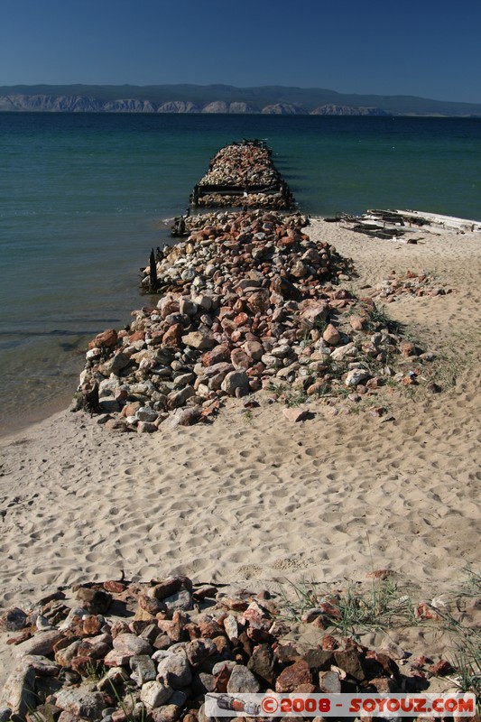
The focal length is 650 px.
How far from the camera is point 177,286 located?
13.4 meters

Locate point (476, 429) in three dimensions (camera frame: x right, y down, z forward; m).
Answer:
(2.49, 0.72, 6.83)

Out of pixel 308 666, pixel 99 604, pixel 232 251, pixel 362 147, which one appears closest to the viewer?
pixel 308 666

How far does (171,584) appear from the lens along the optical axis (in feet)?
13.7

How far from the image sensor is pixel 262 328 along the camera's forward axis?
30.2ft

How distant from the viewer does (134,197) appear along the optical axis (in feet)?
92.0

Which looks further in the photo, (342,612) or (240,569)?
(240,569)

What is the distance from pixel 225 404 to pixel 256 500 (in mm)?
2239

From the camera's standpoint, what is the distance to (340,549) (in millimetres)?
4836

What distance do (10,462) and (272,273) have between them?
19.4 ft

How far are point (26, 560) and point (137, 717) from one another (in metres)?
2.26

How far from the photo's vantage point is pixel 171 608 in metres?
4.01

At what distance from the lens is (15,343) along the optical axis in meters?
11.2

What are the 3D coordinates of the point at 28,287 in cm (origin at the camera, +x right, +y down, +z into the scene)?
(-475, -165, 1450)

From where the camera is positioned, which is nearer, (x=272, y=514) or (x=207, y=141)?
(x=272, y=514)

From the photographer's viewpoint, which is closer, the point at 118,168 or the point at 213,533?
the point at 213,533

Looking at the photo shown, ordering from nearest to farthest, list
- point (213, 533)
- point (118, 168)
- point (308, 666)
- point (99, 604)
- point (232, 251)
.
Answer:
point (308, 666), point (99, 604), point (213, 533), point (232, 251), point (118, 168)

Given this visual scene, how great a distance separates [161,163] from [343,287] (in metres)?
33.8

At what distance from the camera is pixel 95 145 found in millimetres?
57375

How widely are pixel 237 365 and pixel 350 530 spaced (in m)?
3.71

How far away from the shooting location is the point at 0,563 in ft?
16.5

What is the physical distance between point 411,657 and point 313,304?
661 centimetres

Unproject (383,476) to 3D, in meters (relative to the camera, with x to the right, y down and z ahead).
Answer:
(1.35, 1.09, 6.07)
